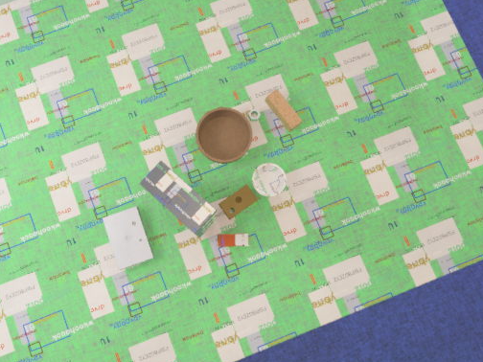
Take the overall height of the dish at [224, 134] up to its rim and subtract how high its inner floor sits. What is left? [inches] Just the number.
0.9
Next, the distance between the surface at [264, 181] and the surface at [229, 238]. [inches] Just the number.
4.8
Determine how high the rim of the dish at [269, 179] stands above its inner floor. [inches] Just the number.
0.6
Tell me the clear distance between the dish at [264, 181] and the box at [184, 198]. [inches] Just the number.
3.4
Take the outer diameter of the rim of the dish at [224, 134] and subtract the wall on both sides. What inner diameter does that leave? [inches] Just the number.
3.6
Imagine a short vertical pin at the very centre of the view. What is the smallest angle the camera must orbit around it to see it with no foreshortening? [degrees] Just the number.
78
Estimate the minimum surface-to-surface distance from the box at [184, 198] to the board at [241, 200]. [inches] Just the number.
0.8
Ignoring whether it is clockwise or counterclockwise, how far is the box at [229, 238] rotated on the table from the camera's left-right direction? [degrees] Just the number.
1
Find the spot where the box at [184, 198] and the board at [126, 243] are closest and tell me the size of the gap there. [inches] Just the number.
1.6
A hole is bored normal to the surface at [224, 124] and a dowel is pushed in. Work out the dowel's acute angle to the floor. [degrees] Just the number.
90
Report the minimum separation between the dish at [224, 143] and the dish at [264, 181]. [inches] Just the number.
1.3
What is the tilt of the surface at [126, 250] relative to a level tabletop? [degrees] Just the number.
0
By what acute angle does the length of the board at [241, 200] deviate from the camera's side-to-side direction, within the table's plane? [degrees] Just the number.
36
